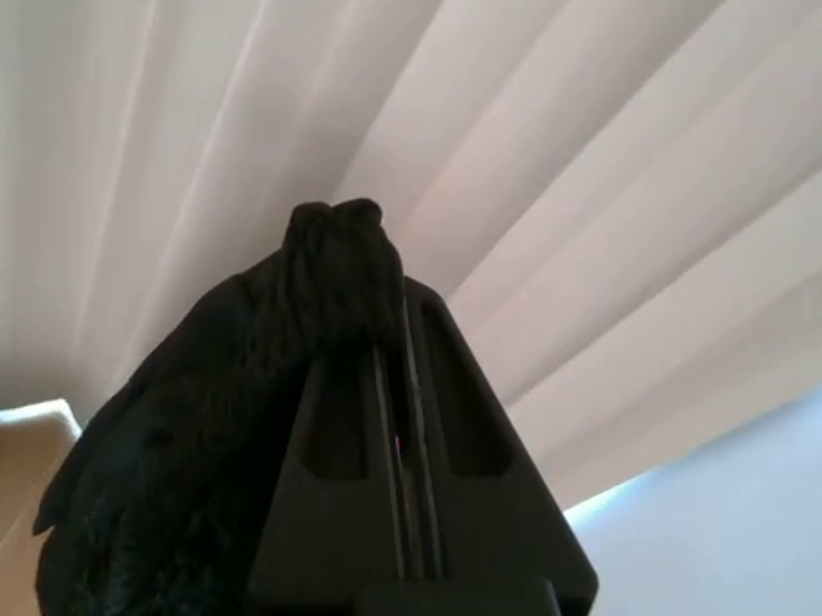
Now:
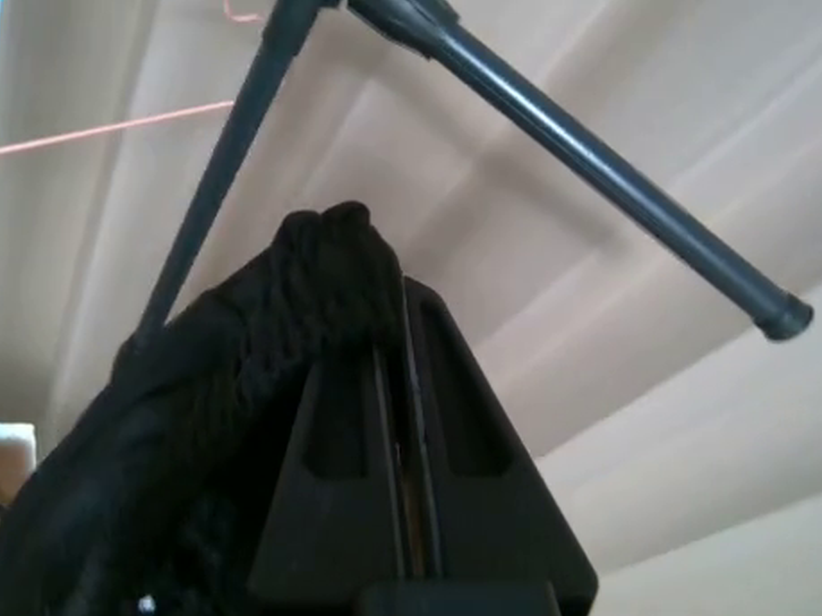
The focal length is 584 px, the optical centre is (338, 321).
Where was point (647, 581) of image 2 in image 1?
[465, 311]
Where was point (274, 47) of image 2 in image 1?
out of view
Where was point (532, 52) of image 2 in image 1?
out of view
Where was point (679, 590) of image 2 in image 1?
[494, 311]
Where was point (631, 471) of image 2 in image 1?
[407, 185]
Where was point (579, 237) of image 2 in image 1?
out of view
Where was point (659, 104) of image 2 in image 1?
out of view
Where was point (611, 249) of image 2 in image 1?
out of view
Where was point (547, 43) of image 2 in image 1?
out of view
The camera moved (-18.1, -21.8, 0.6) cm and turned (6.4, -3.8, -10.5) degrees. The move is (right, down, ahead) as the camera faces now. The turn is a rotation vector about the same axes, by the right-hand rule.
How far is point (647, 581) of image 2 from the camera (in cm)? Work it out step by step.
In image 1: (465, 311)
Lens distortion: small
With the camera's turn undone = (465, 311) rotated by (-6.4, 3.8, 10.5) degrees = (501, 404)
Shift in y = 404 - 581 = -177 px
Pixels from centre = 404 - 321 = 83 px
Depth = (focal length × move down - pixels from centre × move ahead) / shift = (584 × (-21.8) - 83 × 0.6) / (-177) = (-12731.2 - 49.8) / (-177) = -12781 / (-177) = 72.2 cm
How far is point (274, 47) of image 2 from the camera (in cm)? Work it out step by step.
In image 1: out of view, so can't triangulate
Depth by eye ≈ 30.0 cm
